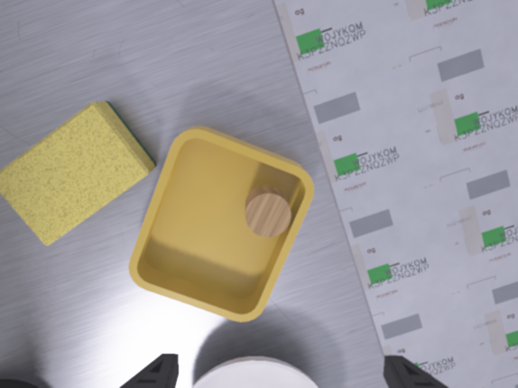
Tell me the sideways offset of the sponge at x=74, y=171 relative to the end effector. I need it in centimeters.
Left by 12.5 cm.
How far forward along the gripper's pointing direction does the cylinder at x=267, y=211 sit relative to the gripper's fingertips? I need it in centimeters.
15.4 cm.
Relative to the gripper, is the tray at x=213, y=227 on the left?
Yes.
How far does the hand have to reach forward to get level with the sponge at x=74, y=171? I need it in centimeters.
14.9 cm.
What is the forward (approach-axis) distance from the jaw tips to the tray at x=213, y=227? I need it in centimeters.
17.8 cm.
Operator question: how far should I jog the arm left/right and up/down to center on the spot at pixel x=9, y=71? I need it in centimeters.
Left by 17.7 cm and up by 9.5 cm.
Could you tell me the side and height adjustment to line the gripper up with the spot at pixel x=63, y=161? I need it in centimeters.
Left by 13.1 cm and up by 3.7 cm.
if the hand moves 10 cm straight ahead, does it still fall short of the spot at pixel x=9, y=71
Yes.
